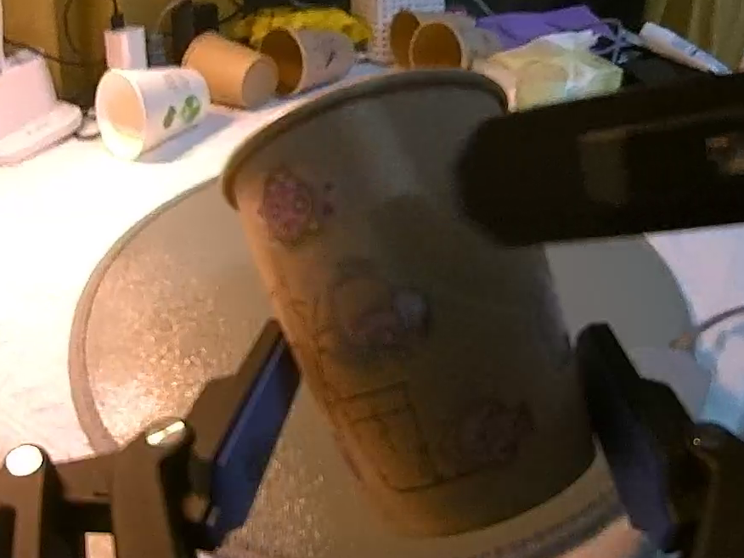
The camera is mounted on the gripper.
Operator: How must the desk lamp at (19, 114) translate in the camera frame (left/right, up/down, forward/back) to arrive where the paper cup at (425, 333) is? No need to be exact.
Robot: right 391 mm, down 107 mm, back 286 mm
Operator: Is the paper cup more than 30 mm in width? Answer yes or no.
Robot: yes
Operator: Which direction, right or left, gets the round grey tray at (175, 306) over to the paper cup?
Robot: right
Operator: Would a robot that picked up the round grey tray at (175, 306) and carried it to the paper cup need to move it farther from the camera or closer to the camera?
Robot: closer
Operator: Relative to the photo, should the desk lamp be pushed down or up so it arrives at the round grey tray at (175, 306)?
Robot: down
